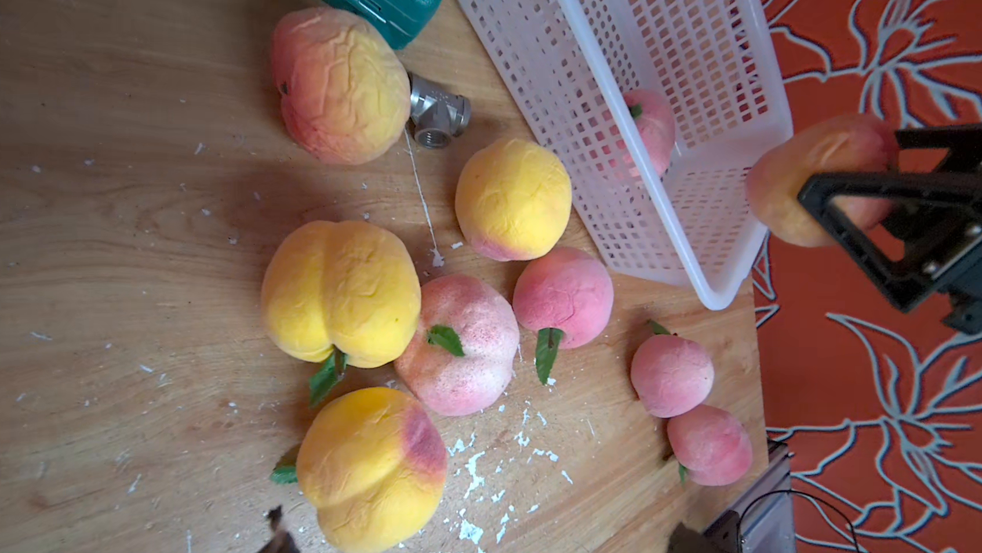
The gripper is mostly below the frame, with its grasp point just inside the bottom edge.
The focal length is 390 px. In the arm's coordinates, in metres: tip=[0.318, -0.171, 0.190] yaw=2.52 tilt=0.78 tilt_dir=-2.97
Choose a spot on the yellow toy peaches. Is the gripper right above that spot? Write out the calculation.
Yellow toy peaches: pixel (343, 290)
Where the gripper would land: (341, 457)
Gap right in the image ~ -0.003 m
Gap up in the image ~ 0.073 m
Image right, in the arm's axes = (cos(yaw), sin(yaw)) = (cos(2.52), sin(2.52)) = (-0.813, 0.582)
Image up, in the arm's axes = (-sin(yaw), cos(yaw)) = (-0.582, -0.813)
Move = gap right * image right + gap up * image up = -0.003 * (-0.813, 0.582) + 0.073 * (-0.582, -0.813) = (-0.040, -0.061) m
New position = tip + move = (0.318, -0.171) + (-0.040, -0.061) = (0.278, -0.232) m
Distance to move = sqrt((-0.040)**2 + (-0.061)**2) = 0.073 m
Lined up (within 0.02 m)? 0.073 >= 0.02, so no
